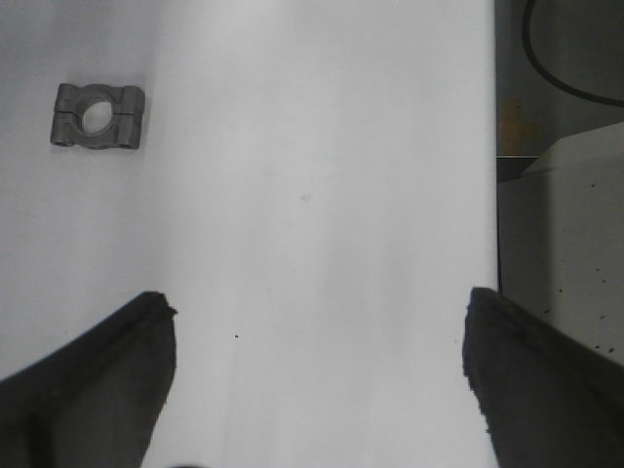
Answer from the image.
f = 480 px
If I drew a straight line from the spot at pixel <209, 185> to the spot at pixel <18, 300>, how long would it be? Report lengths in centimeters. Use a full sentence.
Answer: The straight-line distance between the spot at pixel <209, 185> and the spot at pixel <18, 300> is 13.1 centimeters.
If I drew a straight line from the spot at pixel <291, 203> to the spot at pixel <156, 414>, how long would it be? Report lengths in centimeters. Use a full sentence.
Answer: The straight-line distance between the spot at pixel <291, 203> and the spot at pixel <156, 414> is 19.3 centimeters.
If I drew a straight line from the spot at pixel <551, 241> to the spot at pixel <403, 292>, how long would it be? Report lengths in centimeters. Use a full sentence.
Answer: The straight-line distance between the spot at pixel <551, 241> and the spot at pixel <403, 292> is 52.7 centimeters.
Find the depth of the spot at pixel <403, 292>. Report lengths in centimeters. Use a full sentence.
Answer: The spot at pixel <403, 292> has a depth from the camera of 27.2 centimeters.
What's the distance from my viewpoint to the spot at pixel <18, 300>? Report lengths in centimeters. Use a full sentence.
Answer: The camera sees the spot at pixel <18, 300> at a depth of 28.6 centimeters.
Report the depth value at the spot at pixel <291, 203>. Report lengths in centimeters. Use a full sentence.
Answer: From the look of it, the spot at pixel <291, 203> is 28.7 centimeters from the camera.
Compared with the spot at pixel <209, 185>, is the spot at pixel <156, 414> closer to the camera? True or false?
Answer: True
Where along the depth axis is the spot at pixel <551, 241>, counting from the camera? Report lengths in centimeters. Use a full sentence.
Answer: The depth of the spot at pixel <551, 241> is 70.6 centimeters.
